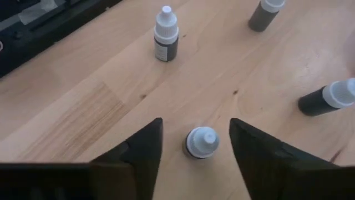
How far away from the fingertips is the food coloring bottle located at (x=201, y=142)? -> The food coloring bottle located at (x=201, y=142) is 0.6 inches away.
